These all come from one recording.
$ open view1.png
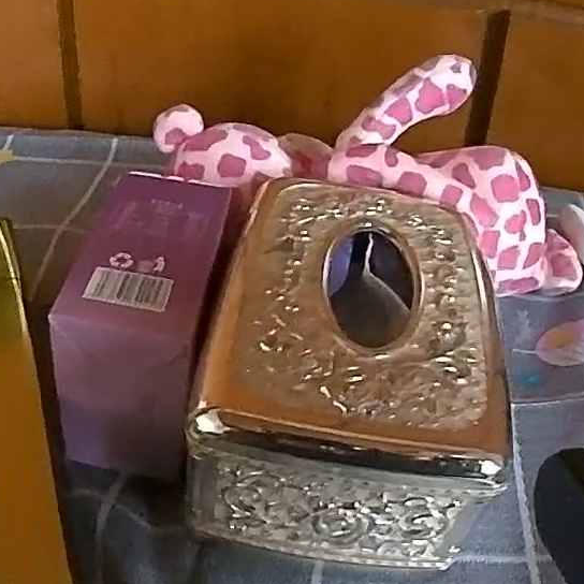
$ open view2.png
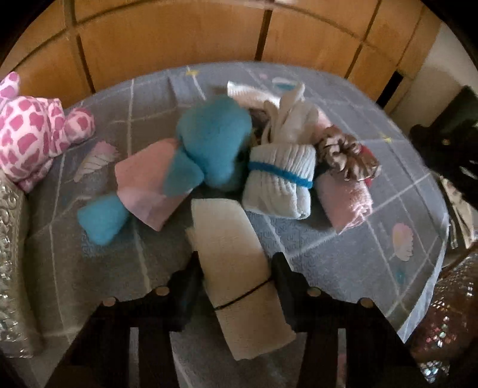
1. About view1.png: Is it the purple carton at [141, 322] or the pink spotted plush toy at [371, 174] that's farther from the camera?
the pink spotted plush toy
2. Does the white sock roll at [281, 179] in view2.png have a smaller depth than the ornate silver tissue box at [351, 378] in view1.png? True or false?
true
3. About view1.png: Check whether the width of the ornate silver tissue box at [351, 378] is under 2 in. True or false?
false
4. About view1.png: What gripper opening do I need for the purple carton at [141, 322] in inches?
~2.4 in
